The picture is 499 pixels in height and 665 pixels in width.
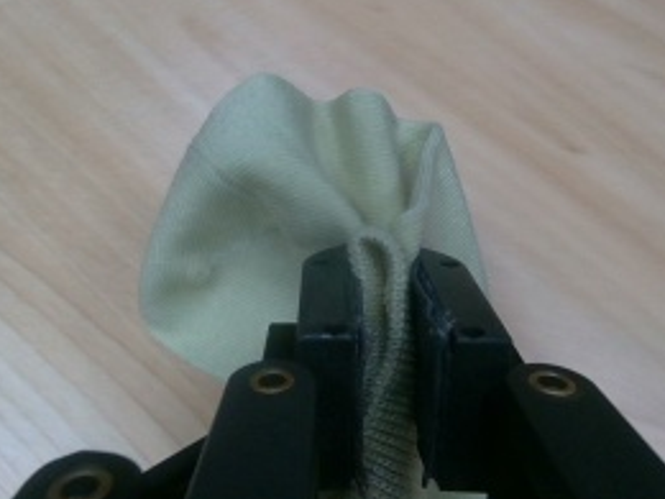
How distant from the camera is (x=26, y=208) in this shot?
178 millimetres

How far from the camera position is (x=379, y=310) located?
0.09 metres

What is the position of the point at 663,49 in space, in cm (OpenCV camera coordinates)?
(13.2, -8.0, 22.5)

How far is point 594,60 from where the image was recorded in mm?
220

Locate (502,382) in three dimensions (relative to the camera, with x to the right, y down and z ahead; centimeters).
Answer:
(2.3, 1.8, 7.4)

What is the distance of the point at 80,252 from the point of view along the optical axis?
0.573 feet

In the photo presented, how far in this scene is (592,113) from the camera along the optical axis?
21.1 cm

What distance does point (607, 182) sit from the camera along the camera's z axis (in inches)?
7.90

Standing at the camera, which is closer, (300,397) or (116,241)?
(300,397)

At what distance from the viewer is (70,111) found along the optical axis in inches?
7.58

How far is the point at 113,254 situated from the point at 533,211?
0.462 feet

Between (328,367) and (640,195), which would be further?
(640,195)

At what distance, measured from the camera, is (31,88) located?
0.19 metres

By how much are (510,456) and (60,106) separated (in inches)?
7.32

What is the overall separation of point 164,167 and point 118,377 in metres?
0.07

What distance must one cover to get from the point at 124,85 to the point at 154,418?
0.382 ft

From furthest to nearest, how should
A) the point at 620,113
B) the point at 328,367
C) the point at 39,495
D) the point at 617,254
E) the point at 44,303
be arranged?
1. the point at 620,113
2. the point at 617,254
3. the point at 44,303
4. the point at 328,367
5. the point at 39,495
